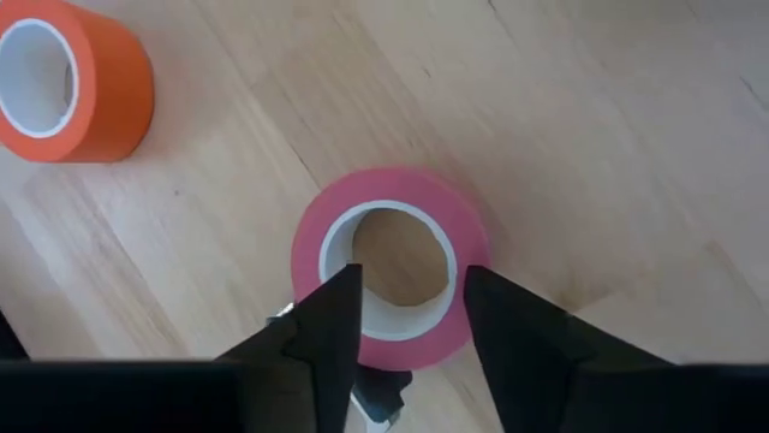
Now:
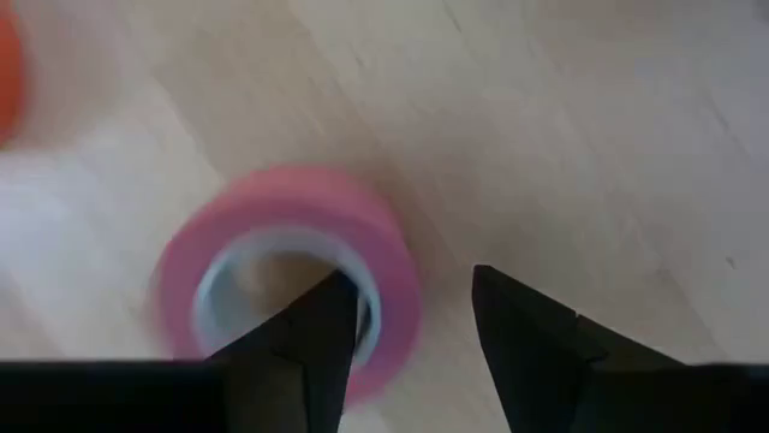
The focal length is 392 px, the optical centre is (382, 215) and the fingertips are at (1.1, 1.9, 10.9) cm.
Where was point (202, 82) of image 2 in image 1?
[290, 95]
